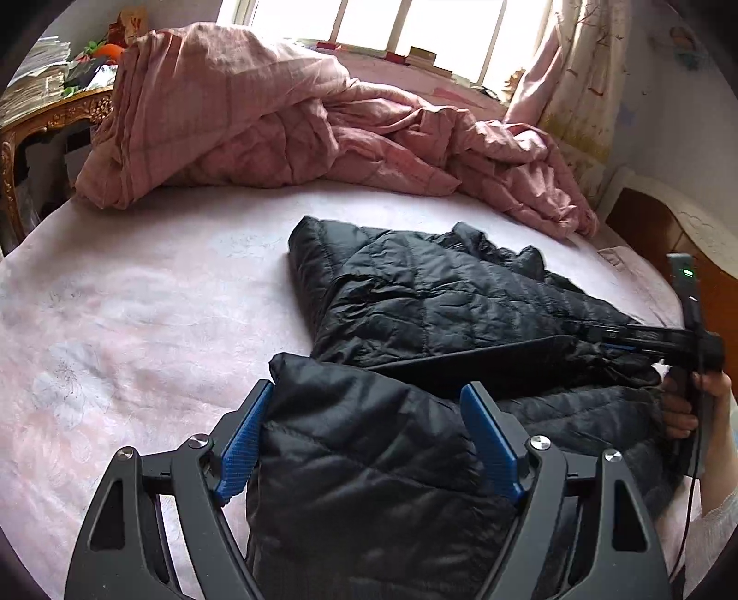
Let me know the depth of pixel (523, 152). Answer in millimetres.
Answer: approximately 626 millimetres
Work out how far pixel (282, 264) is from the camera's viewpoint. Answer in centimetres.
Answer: approximately 26.8 centimetres
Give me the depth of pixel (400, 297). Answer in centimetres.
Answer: approximately 21.0 centimetres
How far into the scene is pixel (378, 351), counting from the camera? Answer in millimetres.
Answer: approximately 174 millimetres
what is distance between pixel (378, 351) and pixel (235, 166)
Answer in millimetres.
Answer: approximately 360 millimetres
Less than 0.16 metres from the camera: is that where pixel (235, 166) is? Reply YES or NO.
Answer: NO
